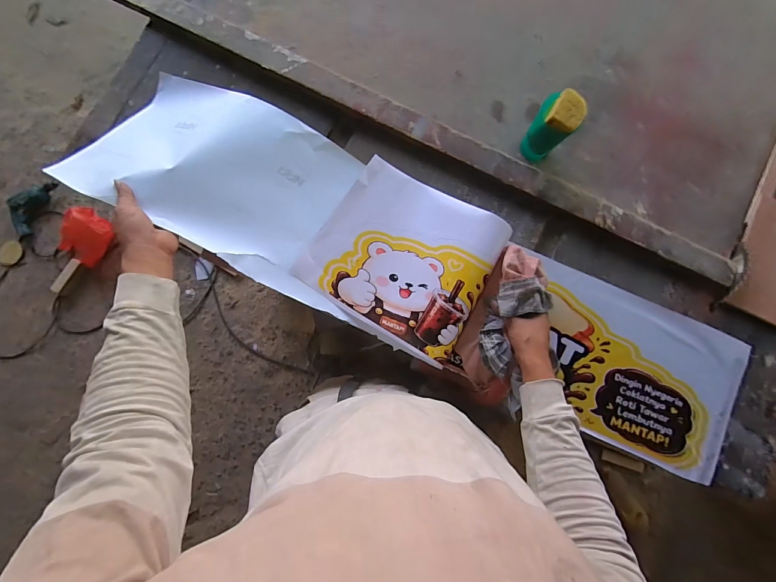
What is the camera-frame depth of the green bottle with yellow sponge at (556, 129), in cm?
63.9
